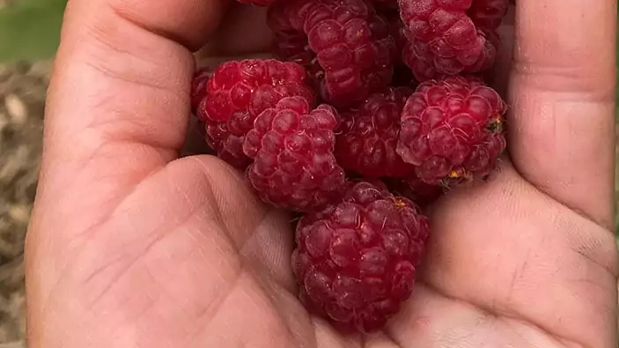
A gripper closing on the raspberry at pixel x=359, y=257 needs an opening of about 0.7 inches.
From the lens, the raspberry at pixel x=359, y=257 is about 7.6 inches away.
